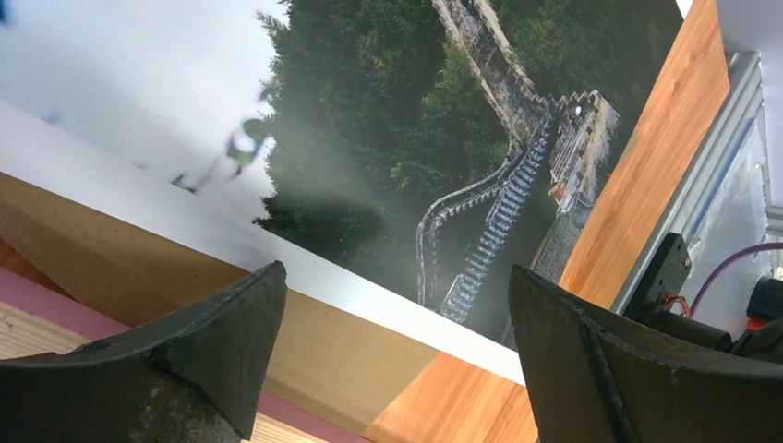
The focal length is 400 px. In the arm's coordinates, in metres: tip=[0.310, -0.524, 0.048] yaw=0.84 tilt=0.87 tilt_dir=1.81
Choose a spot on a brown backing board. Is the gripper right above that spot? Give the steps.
Brown backing board: at (692, 85)
Spot straight below the gripper: (359, 254)
Gap right in the image: about 0.319 m
Gap up in the image: about 0.098 m
Image right, in the arm's axes = (cos(yaw), sin(yaw)) = (cos(0.84), sin(0.84)) = (0.667, 0.745)
Image up, in the arm's axes = (-sin(yaw), cos(yaw)) = (-0.745, 0.667)
Move = gap right * image right + gap up * image up = 0.319 * (0.667, 0.745) + 0.098 * (-0.745, 0.667) = (0.140, 0.303) m
New position = tip + move = (0.310, -0.524) + (0.140, 0.303) = (0.450, -0.221) m
Length of the move = sqrt(0.140^2 + 0.303^2) = 0.334 m
Lined up (within 0.02 m)? 0.334 >= 0.02, so no
